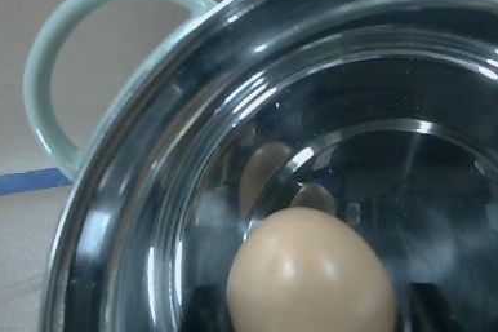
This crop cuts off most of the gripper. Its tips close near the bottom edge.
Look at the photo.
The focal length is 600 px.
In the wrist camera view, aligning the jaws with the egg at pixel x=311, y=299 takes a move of 0.000 m to the left and 0.007 m up.
